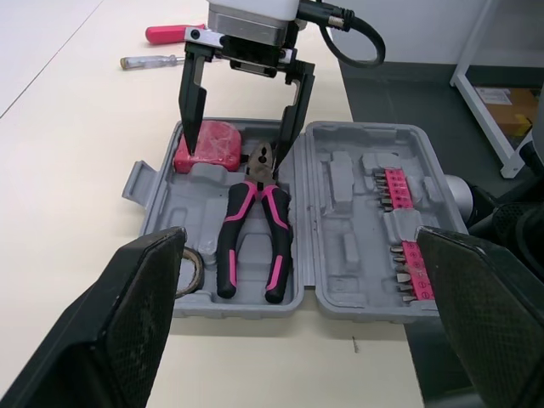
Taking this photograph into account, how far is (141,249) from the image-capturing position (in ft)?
0.244

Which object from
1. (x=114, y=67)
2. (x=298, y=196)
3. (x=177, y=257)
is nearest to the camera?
(x=177, y=257)

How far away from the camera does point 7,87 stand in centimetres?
40.3

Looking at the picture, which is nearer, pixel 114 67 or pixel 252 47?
pixel 252 47

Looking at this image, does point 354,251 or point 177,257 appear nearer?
point 177,257

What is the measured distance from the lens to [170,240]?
0.088 m

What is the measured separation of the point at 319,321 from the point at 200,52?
19.9cm

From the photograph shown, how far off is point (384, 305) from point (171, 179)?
199 mm

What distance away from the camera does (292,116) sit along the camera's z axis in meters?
0.254

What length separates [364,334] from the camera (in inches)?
8.94

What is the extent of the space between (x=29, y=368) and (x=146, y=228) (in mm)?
211

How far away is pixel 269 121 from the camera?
1.073 feet

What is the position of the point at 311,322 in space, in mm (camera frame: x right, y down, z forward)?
(25, 80, 230)

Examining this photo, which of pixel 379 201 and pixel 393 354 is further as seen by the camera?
pixel 379 201

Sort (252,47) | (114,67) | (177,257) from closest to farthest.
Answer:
(177,257)
(252,47)
(114,67)

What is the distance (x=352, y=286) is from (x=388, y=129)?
168 mm

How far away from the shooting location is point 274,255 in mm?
240

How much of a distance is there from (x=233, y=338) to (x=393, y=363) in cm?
10.7

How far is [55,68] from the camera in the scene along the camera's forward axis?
430 mm

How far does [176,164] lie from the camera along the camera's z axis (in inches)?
11.50

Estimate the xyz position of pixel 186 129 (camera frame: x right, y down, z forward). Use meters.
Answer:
(-0.068, -0.059, 0.257)

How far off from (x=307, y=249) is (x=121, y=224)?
15.4cm

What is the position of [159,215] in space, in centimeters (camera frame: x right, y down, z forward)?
(-9.2, 0.8, 26.8)
